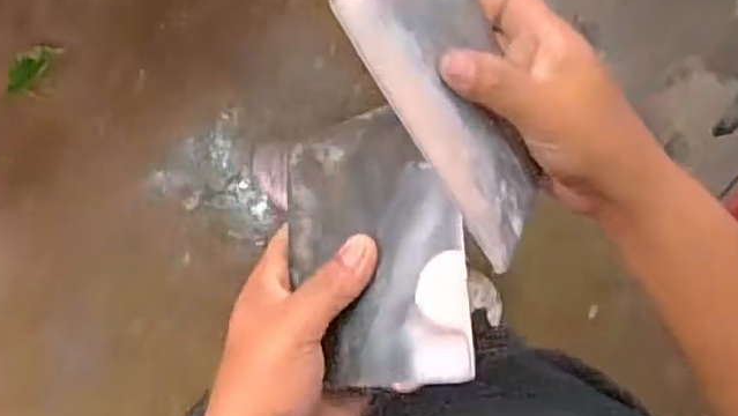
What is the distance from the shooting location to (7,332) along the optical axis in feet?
5.39

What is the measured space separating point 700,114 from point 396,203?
4.296 ft

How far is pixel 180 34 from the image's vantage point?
155.7cm

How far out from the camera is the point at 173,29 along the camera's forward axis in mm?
1552

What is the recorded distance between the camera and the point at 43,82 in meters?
1.54

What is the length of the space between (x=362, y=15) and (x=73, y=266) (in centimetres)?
149.3

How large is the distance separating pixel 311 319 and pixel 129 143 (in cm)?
136.9

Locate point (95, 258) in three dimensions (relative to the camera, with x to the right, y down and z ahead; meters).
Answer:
(-0.606, 0.111, 1.661)

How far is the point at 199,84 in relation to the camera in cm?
158.0

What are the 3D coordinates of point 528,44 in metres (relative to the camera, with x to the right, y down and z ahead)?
(0.084, -0.086, 0.381)

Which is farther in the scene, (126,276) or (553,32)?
(126,276)

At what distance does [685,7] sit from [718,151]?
0.30 meters

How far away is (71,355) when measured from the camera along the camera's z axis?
5.535ft

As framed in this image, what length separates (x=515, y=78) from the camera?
0.36 metres

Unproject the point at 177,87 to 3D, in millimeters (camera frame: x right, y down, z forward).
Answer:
(-407, -257, 1578)

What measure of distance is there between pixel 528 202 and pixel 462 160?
5.1cm

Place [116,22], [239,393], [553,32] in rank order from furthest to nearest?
[116,22], [553,32], [239,393]

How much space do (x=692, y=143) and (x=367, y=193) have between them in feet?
4.29

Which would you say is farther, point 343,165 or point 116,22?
point 116,22

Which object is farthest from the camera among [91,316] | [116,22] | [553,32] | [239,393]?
[91,316]

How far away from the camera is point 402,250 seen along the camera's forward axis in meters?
0.35

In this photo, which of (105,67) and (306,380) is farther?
(105,67)

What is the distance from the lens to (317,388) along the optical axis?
34.3 cm
